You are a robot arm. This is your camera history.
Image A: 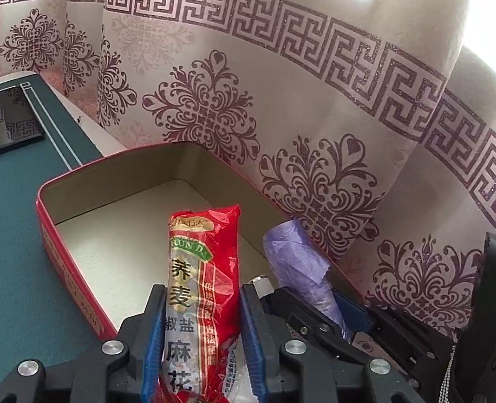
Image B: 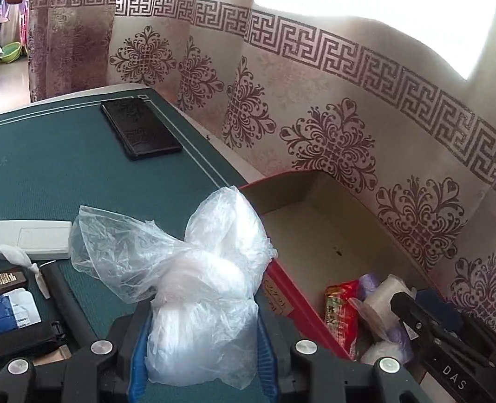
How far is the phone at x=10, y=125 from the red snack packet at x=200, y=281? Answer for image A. roughly 34.5cm
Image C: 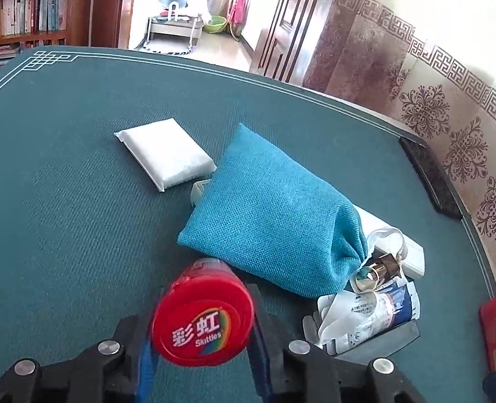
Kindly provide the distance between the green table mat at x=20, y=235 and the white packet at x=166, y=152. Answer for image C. The distance is about 12.9cm.
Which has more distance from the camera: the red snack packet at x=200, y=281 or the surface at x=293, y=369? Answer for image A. The red snack packet at x=200, y=281, I'd say.
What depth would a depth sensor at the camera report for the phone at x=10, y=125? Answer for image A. It's 25.9cm away.
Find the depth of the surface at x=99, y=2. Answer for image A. I'd say 26.6cm.
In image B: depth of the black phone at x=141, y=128 Roughly 37.8cm.
